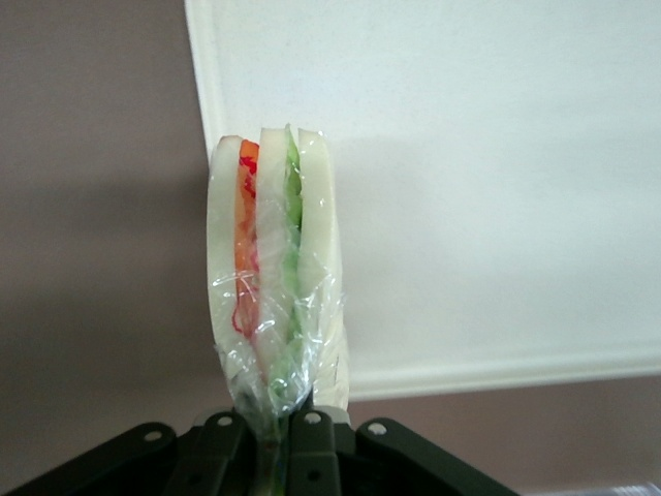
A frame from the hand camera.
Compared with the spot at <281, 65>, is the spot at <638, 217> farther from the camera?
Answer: yes
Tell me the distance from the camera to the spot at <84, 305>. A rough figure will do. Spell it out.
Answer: two hundred fifty-one millimetres
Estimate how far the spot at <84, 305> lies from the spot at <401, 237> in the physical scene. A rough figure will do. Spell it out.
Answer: two hundred four millimetres
